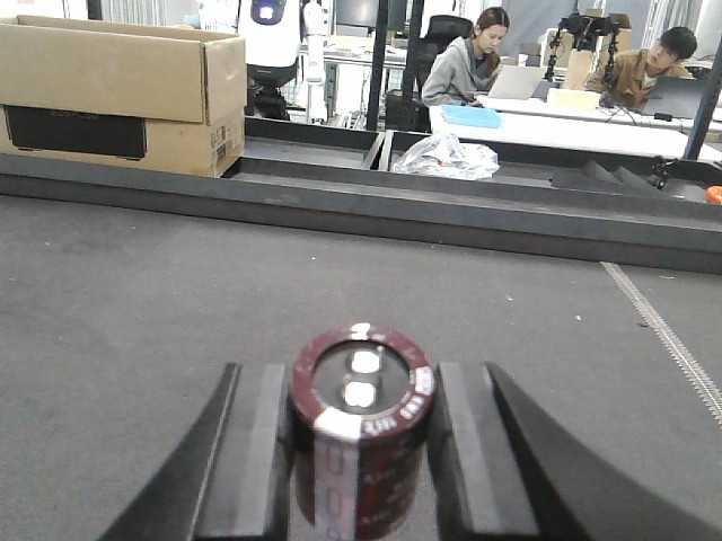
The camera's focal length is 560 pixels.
1. For my depth test, please say which of the spot at (558, 427) and the cardboard box at (113, 79) is the farther object.
cardboard box at (113, 79)
2. Determine whether the cylindrical capacitor at (361, 423) is located at a distance greater than 23 cm from the camera.
Nope.
3. Give me the range from the camera to the spot at (85, 166). In cm, please.
96.8
4. does the camera sit more than 20 cm from the spot at (285, 410)
Nope.
5. What's the distance to the spot at (23, 180) from the camera position (cm)?
99.9
6. From where this photo was taken, how far away is the spot at (212, 520) (cm)?
7.2
7. At what distance from the camera does the spot at (582, 224) appear (cm)?
92.7
8. does the camera sit more than 26 cm from the spot at (625, 404)
Yep.
